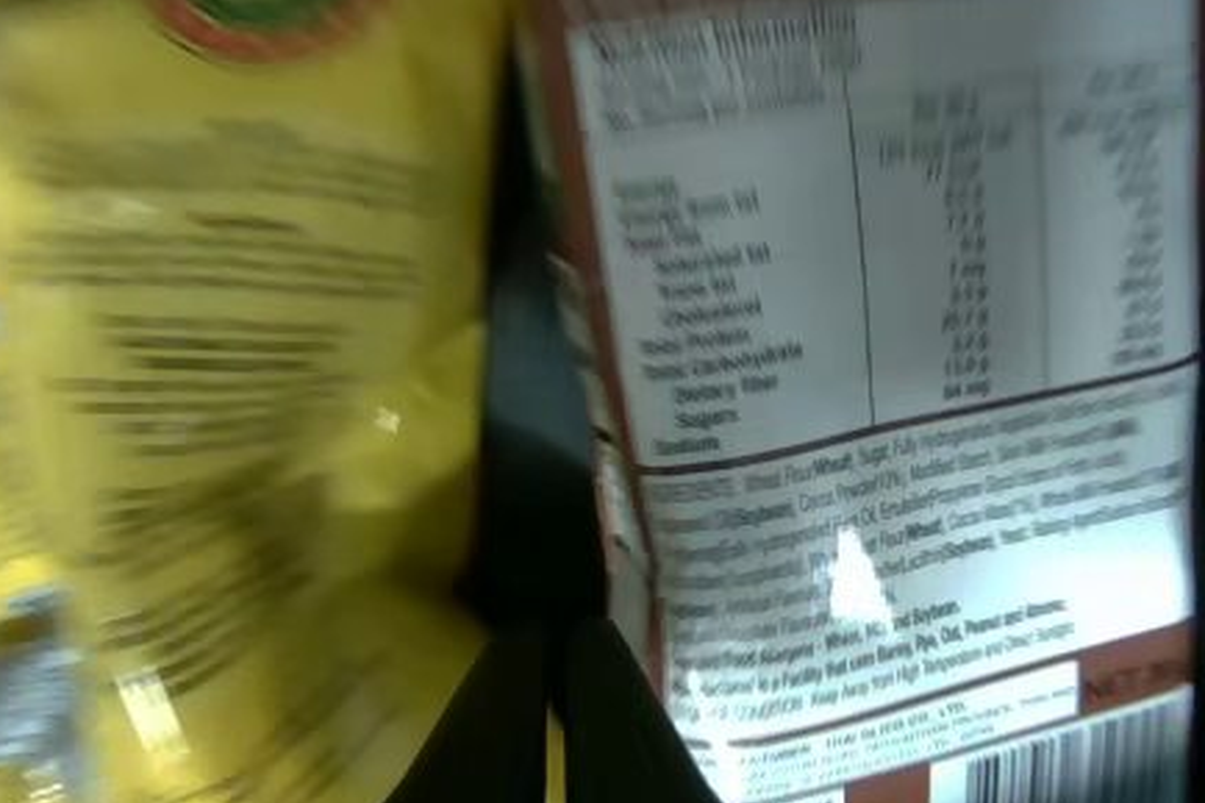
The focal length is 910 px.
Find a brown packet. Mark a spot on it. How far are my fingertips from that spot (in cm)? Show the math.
Where the fingertips would meet: pixel (539, 663), depth ~ 9.5 cm
Brown packet: pixel (864, 51), depth ~ 9.3 cm
Ahead = object depth - fingertip depth = 9.3 - 9.5 = -0.2 cm
Right of the fingertips ~ 3.4 cm
Down from the fingertips ~ -6.4 cm
Straight-line distance = sqrt(ahead**2 + right**2 + down**2) = sqrt((-0.2)**2 + 3.4**2 + (-6.4)**2) = 7.2 cm
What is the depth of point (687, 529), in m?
0.105
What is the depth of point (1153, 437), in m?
0.104
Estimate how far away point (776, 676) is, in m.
0.109
